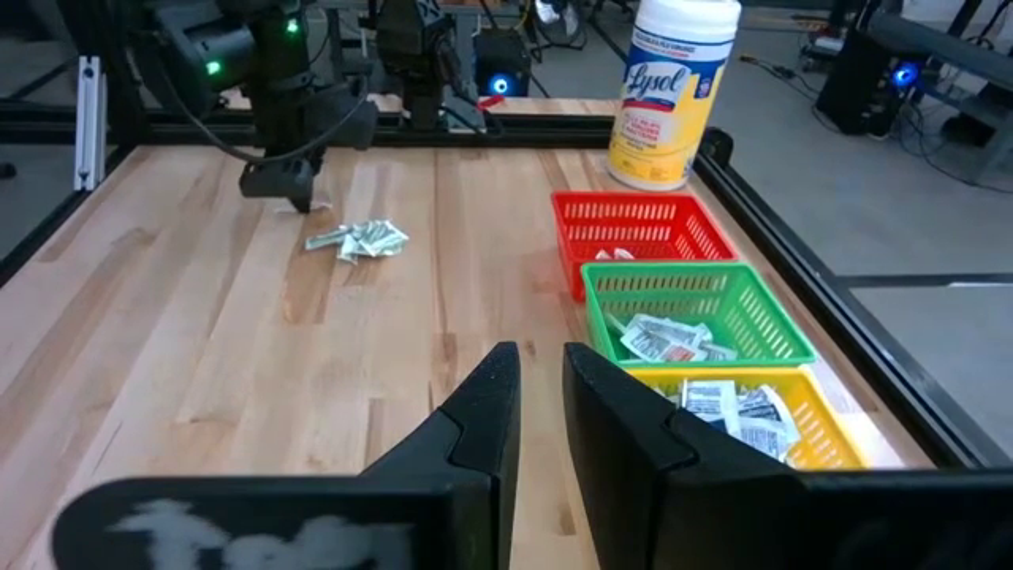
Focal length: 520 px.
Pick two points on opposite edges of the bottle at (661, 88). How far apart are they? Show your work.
Physical span: about 10.3 cm
Edge pixels: (623, 80), (713, 100)
Span in pixels = sqrt((713 - 623)^2 + (100 - 80)^2) = 92 px
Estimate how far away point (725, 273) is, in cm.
44.5
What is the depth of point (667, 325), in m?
0.44
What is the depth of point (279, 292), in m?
0.46
